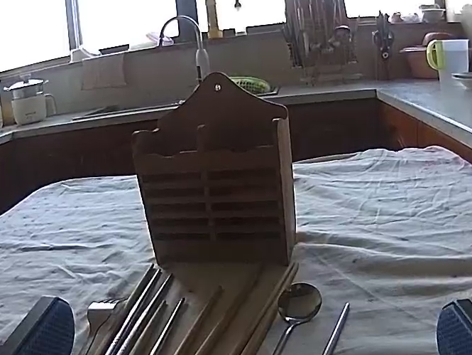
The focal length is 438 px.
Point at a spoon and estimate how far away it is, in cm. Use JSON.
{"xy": [298, 301], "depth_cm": 30.9}
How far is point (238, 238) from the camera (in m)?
0.396
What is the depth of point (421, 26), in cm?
174.4
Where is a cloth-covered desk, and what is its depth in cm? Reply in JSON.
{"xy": [422, 226], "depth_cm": 42.4}
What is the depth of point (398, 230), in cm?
42.7
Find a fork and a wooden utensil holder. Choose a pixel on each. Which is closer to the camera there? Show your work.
Fork: at (102, 319), depth ≈ 32.0 cm
Wooden utensil holder: at (219, 184), depth ≈ 38.3 cm
Depths: 32.0 < 38.3
Closer: fork
